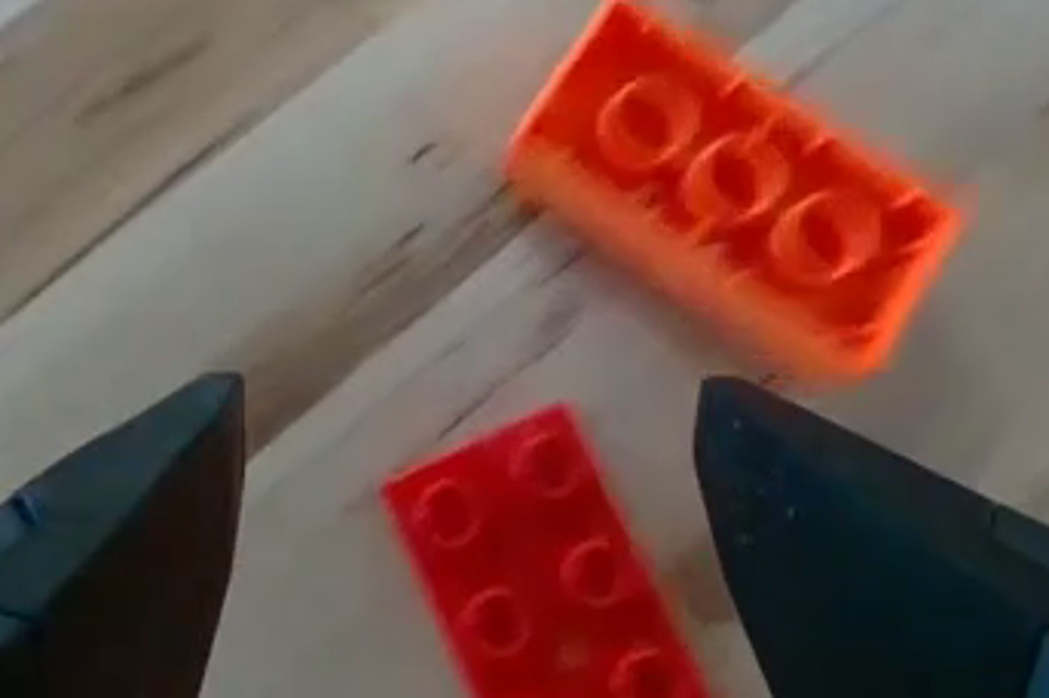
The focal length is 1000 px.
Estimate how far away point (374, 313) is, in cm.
16.8
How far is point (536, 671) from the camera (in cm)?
13.6
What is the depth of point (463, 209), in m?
0.172
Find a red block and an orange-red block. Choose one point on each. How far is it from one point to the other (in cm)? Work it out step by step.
Red block: pixel (579, 668), depth: about 13.6 cm
Orange-red block: pixel (781, 231), depth: about 15.0 cm
Gap in the image plane: about 6.9 cm
Depth gap = 15.0 - 13.6 = 1.4 cm
Total distance = sqrt(gap in the image plane^2 + depth gap^2) = sqrt(6.9^2 + 1.4^2) = 7.0 cm
